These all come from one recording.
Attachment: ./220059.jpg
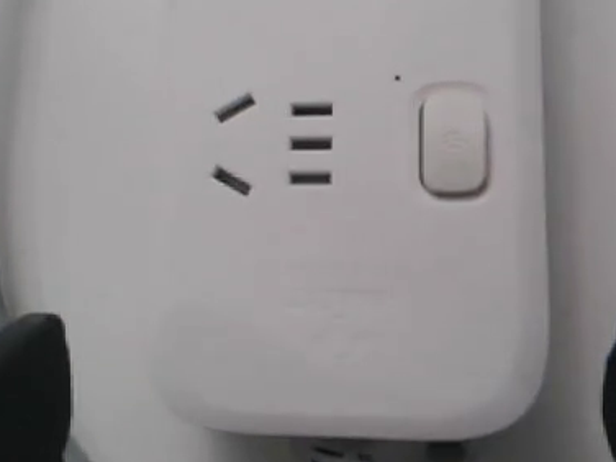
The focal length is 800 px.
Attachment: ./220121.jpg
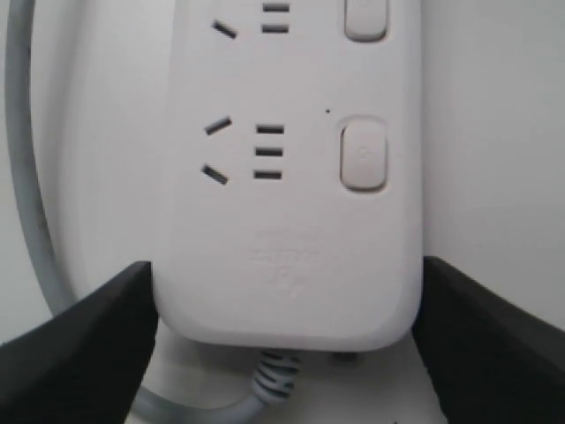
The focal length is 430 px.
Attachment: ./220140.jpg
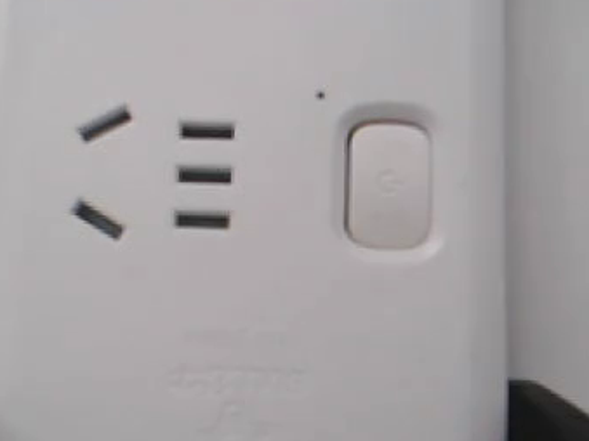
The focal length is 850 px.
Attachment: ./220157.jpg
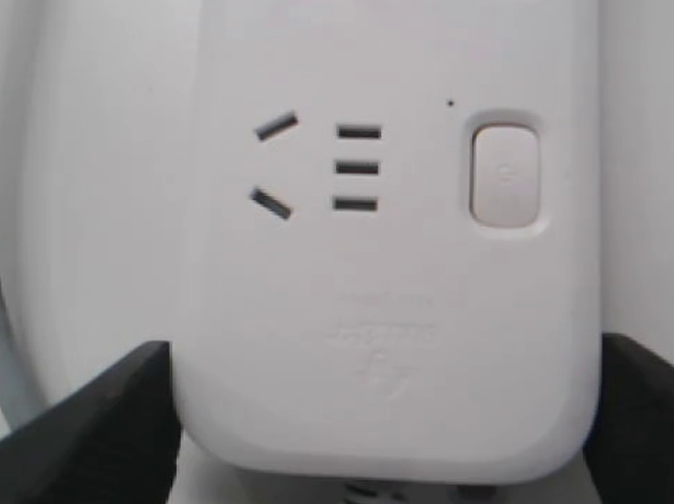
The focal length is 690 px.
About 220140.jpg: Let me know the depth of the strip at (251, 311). 11.0 cm.
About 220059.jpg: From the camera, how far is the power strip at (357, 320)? 13.5 cm.
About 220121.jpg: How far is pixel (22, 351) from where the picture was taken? 7.3 cm.
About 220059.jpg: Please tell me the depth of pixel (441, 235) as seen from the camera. 13.4 cm.
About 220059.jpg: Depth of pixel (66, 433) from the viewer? 12.3 cm.
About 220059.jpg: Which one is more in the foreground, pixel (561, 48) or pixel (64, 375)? Pixel (64, 375).
